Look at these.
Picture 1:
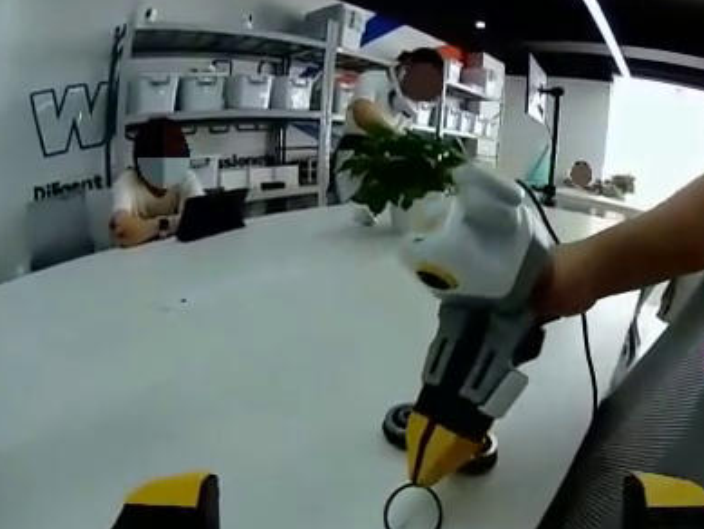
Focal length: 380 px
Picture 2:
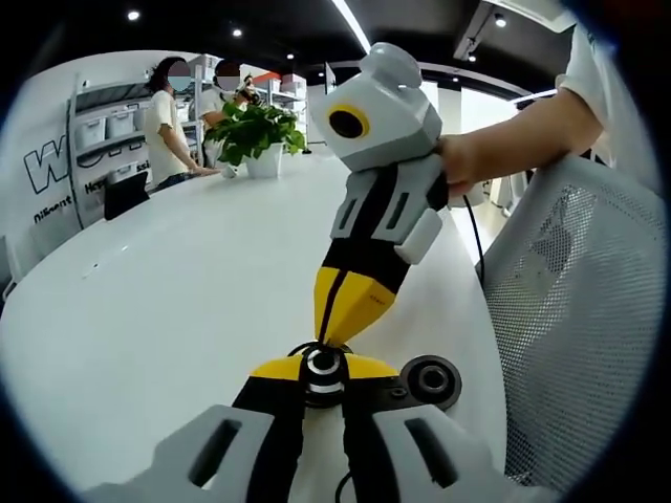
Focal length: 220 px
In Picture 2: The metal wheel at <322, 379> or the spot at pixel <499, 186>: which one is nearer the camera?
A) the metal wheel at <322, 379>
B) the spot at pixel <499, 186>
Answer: A)
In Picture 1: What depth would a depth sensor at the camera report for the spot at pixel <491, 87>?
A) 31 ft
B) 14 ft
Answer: B)
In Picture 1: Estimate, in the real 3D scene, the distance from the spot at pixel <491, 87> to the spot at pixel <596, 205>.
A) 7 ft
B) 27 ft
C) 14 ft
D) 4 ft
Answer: A)
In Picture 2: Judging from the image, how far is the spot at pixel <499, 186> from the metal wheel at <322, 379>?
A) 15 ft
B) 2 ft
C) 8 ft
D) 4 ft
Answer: A)
